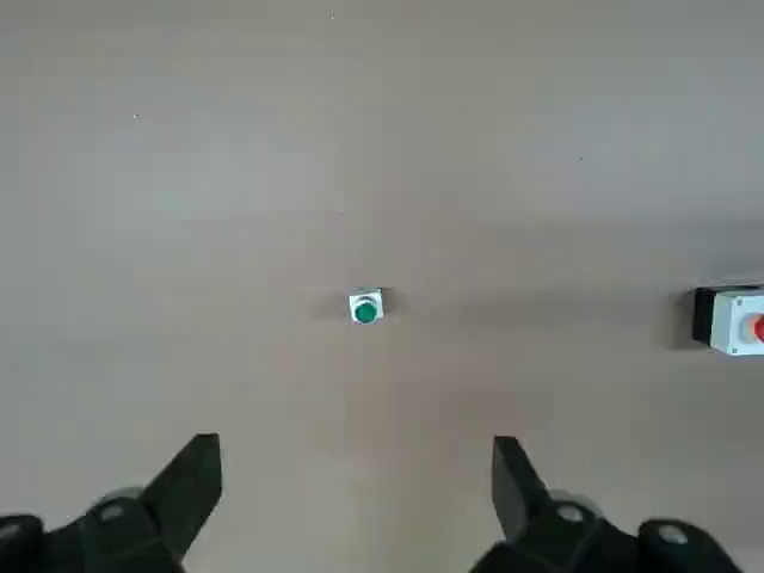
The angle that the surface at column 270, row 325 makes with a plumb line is 90°.
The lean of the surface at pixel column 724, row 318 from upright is 3°.
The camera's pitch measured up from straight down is 10°.
